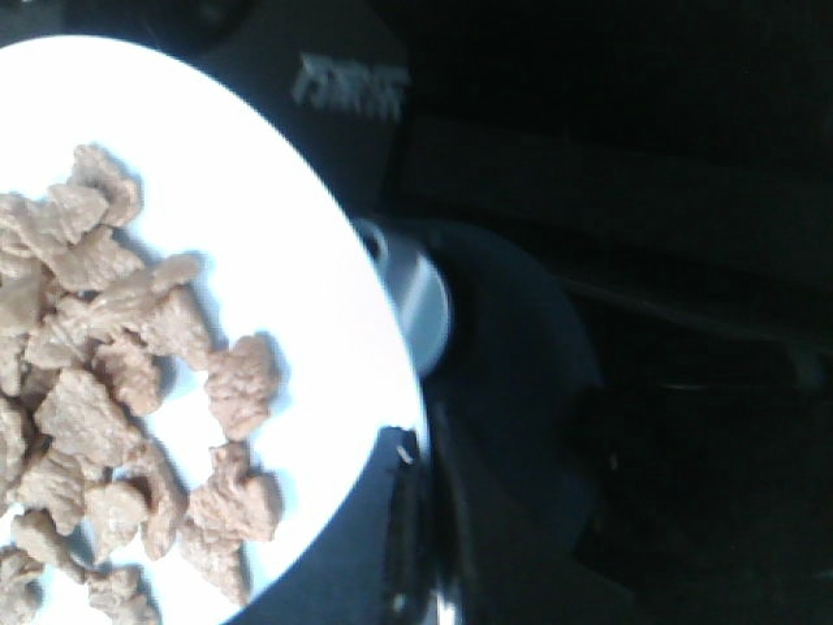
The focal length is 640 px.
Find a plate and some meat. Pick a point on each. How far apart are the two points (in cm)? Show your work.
Plate: at (232, 195), depth ≈ 14.7 cm
Meat: at (244, 378), depth ≈ 15.3 cm
Difference across the image ≈ 4.2 cm
Depth difference = 15.3 − 14.7 = 0.6 cm
Straight-line distance = √(difference across the image² + depth difference²) = √(4.2² + 0.6²) = 4.2 cm
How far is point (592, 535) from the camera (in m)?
0.173
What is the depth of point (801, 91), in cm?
16.1
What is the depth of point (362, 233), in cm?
17.0
